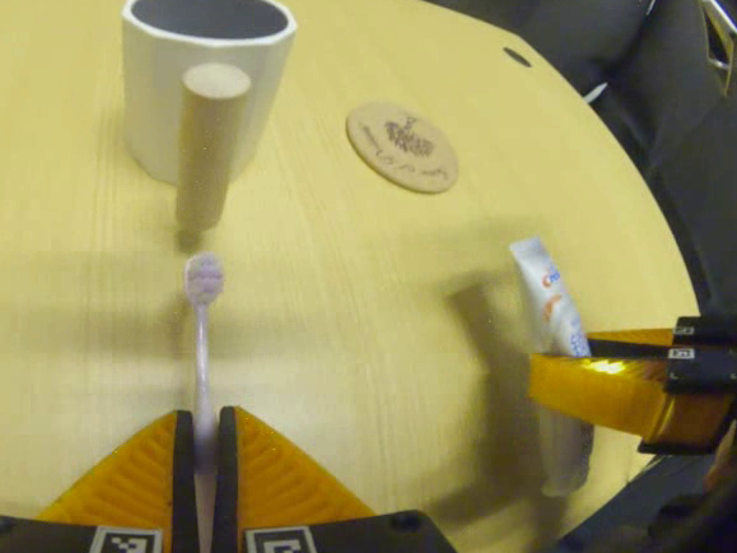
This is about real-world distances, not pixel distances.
| the spot at pixel 213,106 ↔ the spot at pixel 228,287 distance | 10.4 centimeters |
| depth of the spot at pixel 295,331 | 19.7 centimeters |
| Distance (the spot at pixel 4,458, the spot at pixel 280,534) | 13.4 centimeters |
| the spot at pixel 295,331 to the spot at pixel 157,103 dist | 14.2 centimeters |
| the spot at pixel 280,534 z-depth | 7.1 centimeters |
